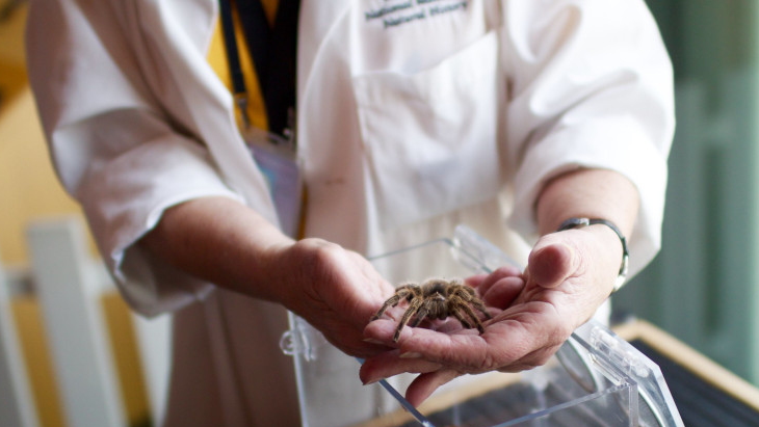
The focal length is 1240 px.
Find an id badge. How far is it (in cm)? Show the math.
Position in the image: (280, 176)
Opposite edges: (261, 129), (299, 236)
Size in the image = sqrt((299 - 261)^2 + (236 - 129)^2) = 114 px
Physical size: about 9.0 cm
Depth = focal length * physical size / size in the image = 1240 * 9.0 / 114 = 97.9 cm
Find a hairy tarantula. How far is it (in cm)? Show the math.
Position in the image: (436, 303)
Opposite edges: (383, 304), (482, 303)
Size in the image = sqrt((482 - 383)^2 + (304 - 303)^2) = 99 px
Physical size: about 6.3 cm
Depth = focal length * physical size / size in the image = 1240 * 6.3 / 99 = 78.9 cm
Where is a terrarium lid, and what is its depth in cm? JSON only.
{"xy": [620, 369], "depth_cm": 74.6}
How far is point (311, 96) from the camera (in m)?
0.937
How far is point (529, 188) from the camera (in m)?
0.922
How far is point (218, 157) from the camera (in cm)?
94.6
